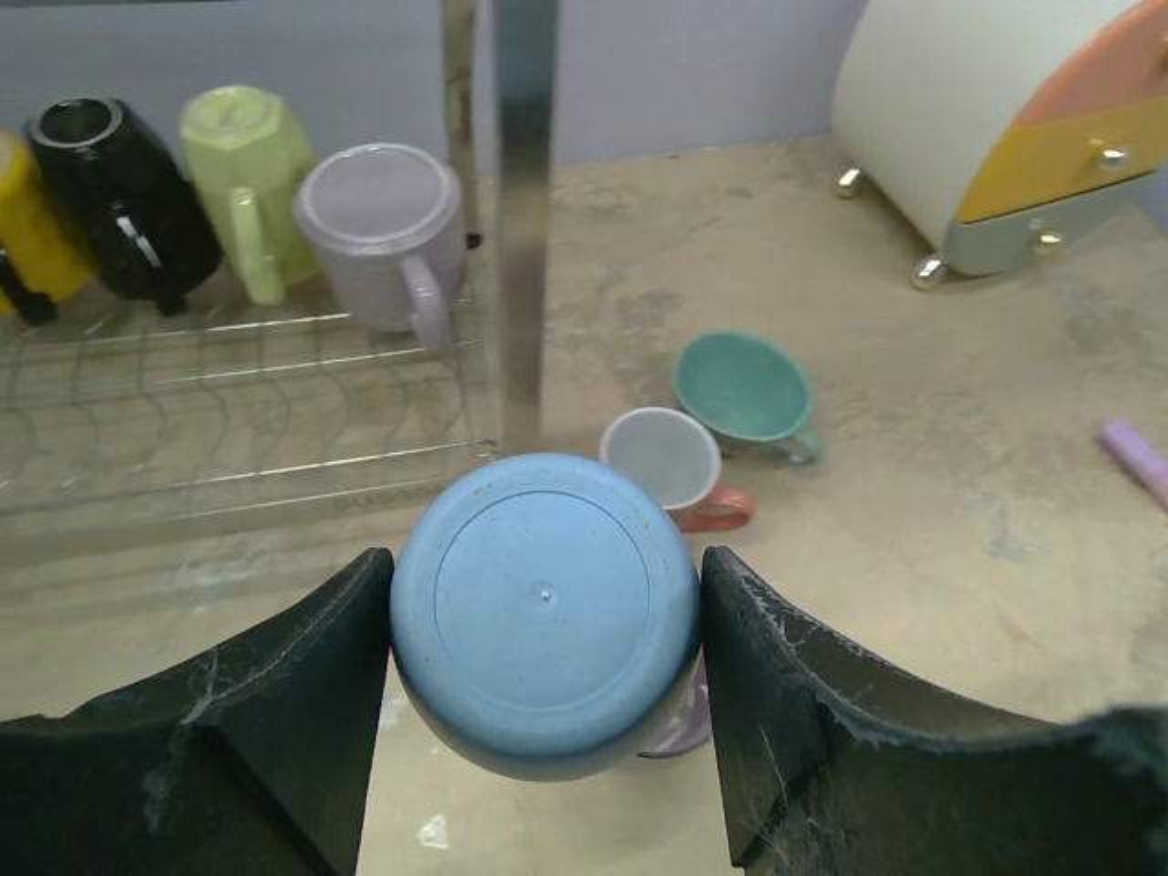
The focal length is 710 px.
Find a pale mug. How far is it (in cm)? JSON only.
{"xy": [245, 145], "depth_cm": 42.1}
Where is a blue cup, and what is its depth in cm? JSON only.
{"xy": [544, 606], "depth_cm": 12.1}
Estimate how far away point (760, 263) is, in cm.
62.5
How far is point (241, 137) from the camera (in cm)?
42.1
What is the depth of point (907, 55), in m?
0.526
